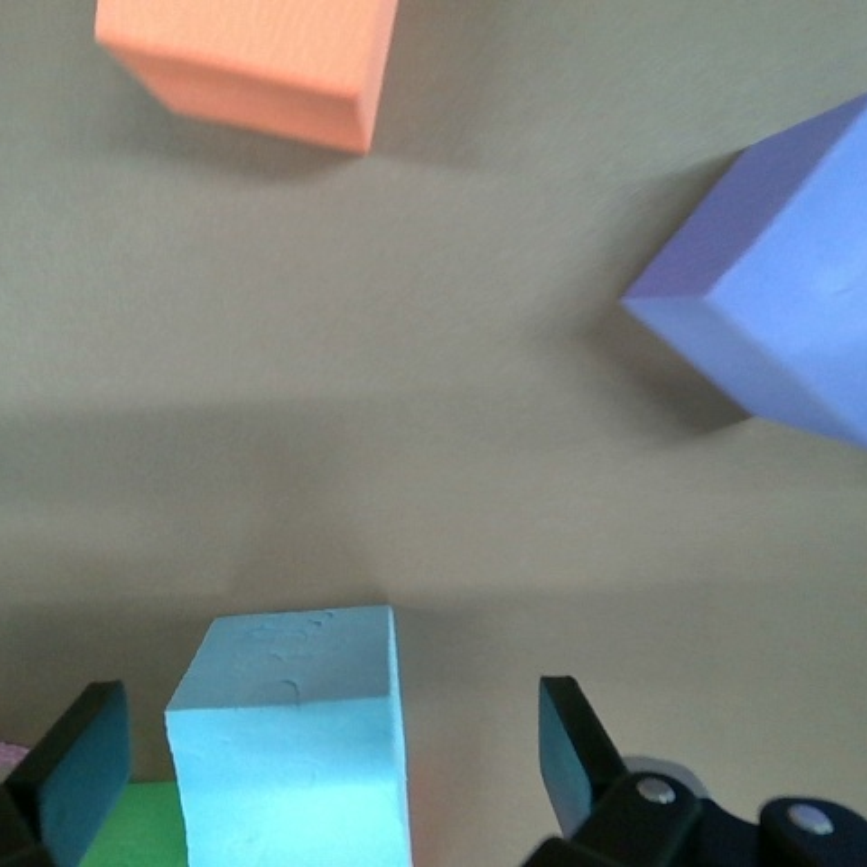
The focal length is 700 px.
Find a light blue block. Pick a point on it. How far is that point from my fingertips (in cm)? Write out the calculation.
Where the fingertips would meet: pixel (333, 691), depth ≈ 16.4 cm
Light blue block: pixel (286, 717), depth ≈ 17.8 cm
Forward = object depth − fingertip depth = 17.8 − 16.4 = 1.4 cm
Right of the fingertips ≈ -1.3 cm
Down from the fingertips ≈ 1.2 cm
Total distance = √(forward² + right² + down²) = √(1.4² + (-1.3)² + 1.2²) = 2.3 cm
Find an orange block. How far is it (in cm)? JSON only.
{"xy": [286, 67], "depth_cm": 15.1}
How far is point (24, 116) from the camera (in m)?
0.213
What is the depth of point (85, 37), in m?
0.208
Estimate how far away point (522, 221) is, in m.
0.216
